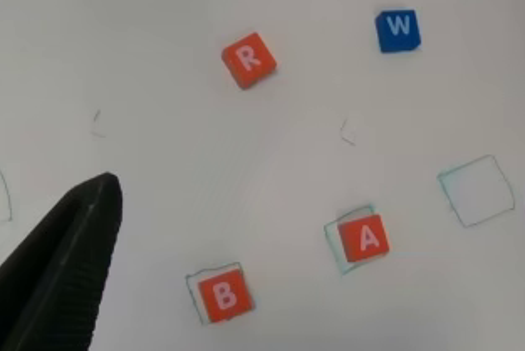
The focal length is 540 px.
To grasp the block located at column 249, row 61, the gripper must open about 3.2 cm.
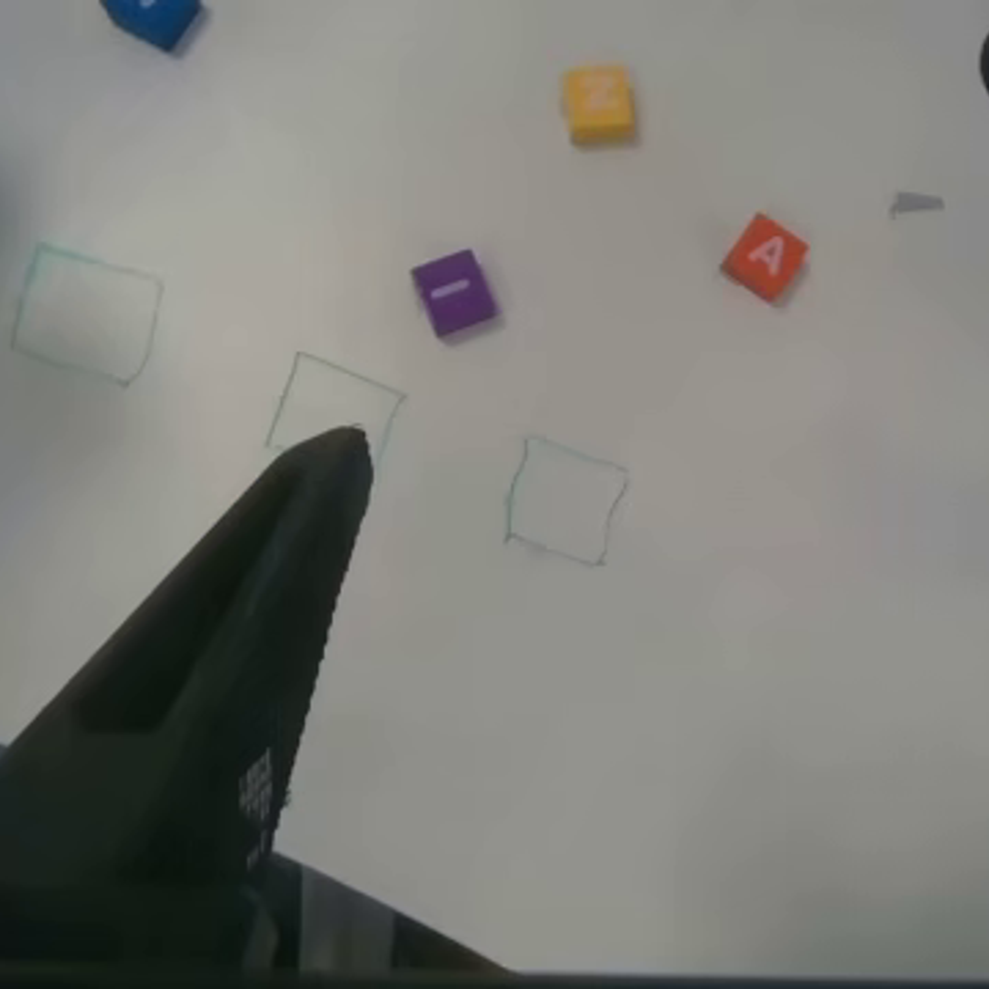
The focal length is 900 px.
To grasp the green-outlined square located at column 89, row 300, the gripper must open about 6.2 cm.
